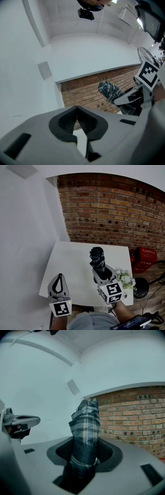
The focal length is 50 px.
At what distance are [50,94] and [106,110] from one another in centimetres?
88.4

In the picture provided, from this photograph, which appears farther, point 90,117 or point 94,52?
point 94,52

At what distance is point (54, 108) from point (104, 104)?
29.96 inches

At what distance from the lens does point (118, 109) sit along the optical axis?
748 millimetres

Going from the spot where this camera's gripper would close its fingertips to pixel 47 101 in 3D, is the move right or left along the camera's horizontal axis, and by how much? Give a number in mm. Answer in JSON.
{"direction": "left", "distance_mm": 419}

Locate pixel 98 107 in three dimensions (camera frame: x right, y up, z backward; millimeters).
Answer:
(271, -403, -732)

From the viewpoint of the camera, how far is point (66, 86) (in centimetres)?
78.6

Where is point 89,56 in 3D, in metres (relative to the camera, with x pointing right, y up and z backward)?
(0.148, 0.505, -0.873)

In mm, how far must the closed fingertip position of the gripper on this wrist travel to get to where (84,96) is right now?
682

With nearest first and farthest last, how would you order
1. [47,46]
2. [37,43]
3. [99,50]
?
[37,43] < [47,46] < [99,50]

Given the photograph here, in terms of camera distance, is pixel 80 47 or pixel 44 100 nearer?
pixel 44 100

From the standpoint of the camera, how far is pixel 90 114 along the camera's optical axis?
0.071 meters

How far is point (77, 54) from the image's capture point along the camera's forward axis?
2.793ft

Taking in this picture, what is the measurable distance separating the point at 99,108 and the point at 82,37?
1.855 meters

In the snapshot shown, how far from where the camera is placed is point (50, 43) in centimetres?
93.6

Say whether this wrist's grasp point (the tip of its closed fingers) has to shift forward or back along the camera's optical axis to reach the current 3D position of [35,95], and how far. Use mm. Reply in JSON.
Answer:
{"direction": "forward", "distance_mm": 237}

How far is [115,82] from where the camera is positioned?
0.933 metres

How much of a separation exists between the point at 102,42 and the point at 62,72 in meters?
1.467

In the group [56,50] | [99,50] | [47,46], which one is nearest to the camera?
[47,46]

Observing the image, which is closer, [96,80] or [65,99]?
[65,99]

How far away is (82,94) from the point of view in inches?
30.65

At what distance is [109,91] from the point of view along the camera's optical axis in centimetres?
19.8

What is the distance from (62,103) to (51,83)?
13.85 inches

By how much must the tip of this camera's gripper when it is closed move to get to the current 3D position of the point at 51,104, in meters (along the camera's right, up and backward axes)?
(-0.357, -0.212, -0.366)

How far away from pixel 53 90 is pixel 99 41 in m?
1.696

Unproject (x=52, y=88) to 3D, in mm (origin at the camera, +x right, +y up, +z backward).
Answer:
(-380, -81, -543)

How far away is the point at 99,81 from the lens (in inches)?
35.15
